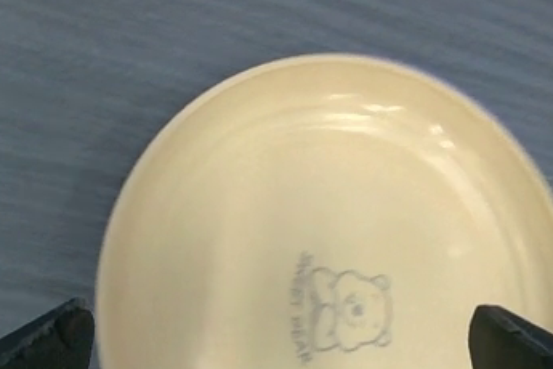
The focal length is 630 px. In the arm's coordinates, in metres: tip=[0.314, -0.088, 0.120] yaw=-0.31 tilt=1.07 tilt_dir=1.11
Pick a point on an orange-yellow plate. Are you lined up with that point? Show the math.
Orange-yellow plate: pixel (340, 318)
Spot straight below the gripper: (222, 330)
Gap right in the picture ≈ 0.048 m
Gap up in the picture ≈ 0.005 m
Picture right, in the arm's axes = (cos(yaw), sin(yaw)) = (cos(-0.31), sin(-0.31)) = (0.952, -0.305)
Picture up, in the arm's axes = (-sin(yaw), cos(yaw)) = (0.305, 0.952)
Move = gap right × picture right + gap up × picture up = 0.048 × (0.952, -0.305) + 0.005 × (0.305, 0.952) = (0.047, -0.010) m
Goal = tip + move = (0.314, -0.088) + (0.047, -0.010) = (0.361, -0.098) m
Distance to move = √(0.047² + (-0.010)²) = 0.048 m
Lined up (within 0.02 m)? 0.048 ≥ 0.02, so no
